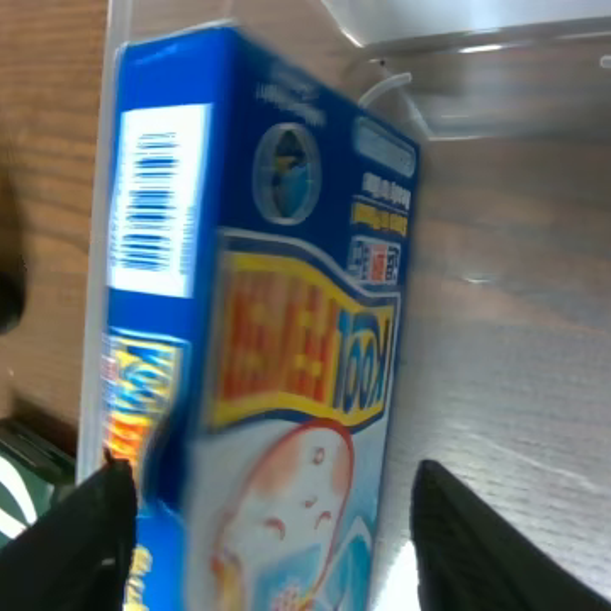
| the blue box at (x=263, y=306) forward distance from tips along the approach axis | 34 millimeters. |
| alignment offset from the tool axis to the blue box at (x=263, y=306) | Left: 2 millimeters / up: 22 millimeters. |
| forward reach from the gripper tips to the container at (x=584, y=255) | 81 millimeters. |
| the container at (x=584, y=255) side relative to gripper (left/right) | Right. |
